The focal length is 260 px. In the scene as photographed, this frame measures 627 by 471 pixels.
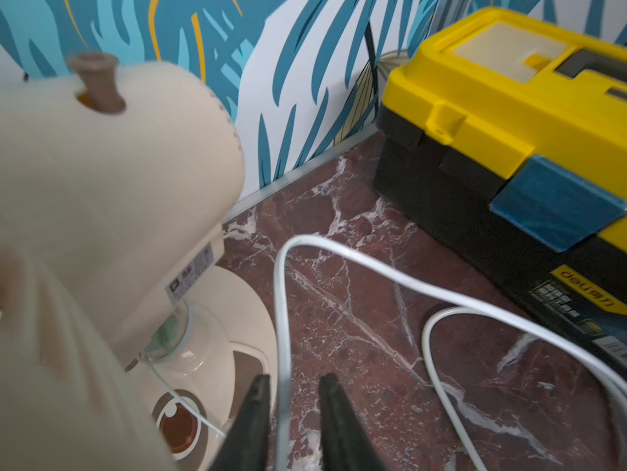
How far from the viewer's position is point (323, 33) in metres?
0.324

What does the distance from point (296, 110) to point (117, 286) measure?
13.20 inches

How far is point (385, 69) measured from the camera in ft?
1.417

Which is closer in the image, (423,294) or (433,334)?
(433,334)

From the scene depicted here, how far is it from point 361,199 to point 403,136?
0.378 ft

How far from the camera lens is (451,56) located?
0.809 feet

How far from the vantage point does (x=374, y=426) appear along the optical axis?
0.070m

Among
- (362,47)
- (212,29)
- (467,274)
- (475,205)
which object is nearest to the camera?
(212,29)

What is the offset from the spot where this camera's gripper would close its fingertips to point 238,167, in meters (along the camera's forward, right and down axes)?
(0.046, -0.034, -0.085)

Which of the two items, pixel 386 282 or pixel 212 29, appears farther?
pixel 386 282

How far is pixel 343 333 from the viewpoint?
0.293 m

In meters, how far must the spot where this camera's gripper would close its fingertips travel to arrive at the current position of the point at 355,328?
0.213

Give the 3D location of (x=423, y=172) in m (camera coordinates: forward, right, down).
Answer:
(0.307, 0.122, -0.066)

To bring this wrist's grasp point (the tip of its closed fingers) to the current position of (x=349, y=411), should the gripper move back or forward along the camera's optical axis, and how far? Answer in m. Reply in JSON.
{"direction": "back", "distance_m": 0.023}

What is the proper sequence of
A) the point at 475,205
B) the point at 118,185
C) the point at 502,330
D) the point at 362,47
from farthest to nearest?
the point at 362,47 > the point at 502,330 > the point at 475,205 > the point at 118,185

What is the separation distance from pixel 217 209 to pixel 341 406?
0.335 feet

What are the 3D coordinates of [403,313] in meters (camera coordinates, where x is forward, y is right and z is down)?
(0.309, 0.101, 0.083)

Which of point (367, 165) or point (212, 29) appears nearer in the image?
point (212, 29)

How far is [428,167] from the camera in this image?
297 millimetres

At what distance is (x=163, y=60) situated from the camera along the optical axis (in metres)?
0.226

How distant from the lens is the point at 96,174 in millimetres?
85

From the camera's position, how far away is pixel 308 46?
0.321 m

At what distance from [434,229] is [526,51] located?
182 millimetres

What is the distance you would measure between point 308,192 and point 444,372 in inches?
10.29

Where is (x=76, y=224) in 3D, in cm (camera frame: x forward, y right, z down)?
(8.0, -7.8, -0.3)

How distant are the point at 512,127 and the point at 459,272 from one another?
0.171m

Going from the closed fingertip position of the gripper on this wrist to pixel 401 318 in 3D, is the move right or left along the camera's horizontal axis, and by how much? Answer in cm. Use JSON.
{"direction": "right", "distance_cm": 10.5}
